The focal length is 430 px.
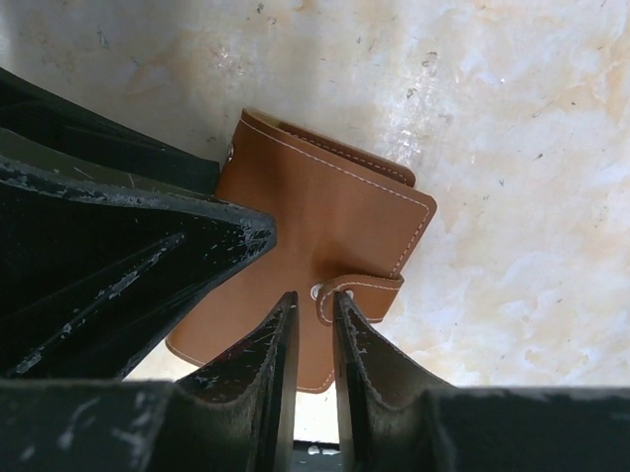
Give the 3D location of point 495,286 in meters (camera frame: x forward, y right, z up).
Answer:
(0.197, 0.084, -0.023)

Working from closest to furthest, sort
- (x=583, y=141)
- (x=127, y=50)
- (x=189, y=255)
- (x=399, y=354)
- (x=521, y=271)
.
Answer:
1. (x=399, y=354)
2. (x=189, y=255)
3. (x=127, y=50)
4. (x=583, y=141)
5. (x=521, y=271)

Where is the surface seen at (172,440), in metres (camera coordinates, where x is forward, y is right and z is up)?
(0.033, -0.011, -0.016)

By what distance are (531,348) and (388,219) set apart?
0.119 meters

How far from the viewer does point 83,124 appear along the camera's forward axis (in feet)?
0.414

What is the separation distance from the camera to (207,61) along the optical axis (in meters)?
0.151

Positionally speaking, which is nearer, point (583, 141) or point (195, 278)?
point (195, 278)

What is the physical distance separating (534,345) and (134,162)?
20.1 cm

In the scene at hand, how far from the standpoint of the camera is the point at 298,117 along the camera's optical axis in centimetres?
16.1

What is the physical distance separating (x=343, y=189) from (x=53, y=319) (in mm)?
95

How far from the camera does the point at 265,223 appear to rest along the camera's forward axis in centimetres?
13.4

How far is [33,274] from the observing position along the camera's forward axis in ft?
0.305

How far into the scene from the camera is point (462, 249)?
0.617 ft

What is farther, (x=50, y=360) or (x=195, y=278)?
(x=195, y=278)

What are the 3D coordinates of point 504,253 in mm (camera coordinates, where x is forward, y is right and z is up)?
(190, 85, -8)

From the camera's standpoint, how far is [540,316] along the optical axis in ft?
0.676

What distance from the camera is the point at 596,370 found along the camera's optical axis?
22.3cm

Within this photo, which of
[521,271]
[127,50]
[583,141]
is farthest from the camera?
[521,271]

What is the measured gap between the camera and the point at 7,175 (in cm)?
7.2

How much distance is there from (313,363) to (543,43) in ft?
0.517

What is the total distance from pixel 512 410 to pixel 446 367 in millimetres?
198

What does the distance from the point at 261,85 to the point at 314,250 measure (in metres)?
0.063

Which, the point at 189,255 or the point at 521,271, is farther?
the point at 521,271
